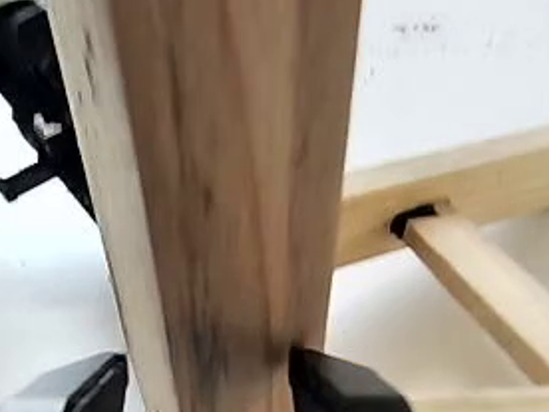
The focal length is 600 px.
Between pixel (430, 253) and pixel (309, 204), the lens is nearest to pixel (309, 204).
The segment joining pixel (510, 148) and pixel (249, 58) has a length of 0.23 m.
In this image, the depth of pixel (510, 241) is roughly 0.28 m.
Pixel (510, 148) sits 0.28 m from the camera.
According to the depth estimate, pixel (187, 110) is 0.08 m from the camera.
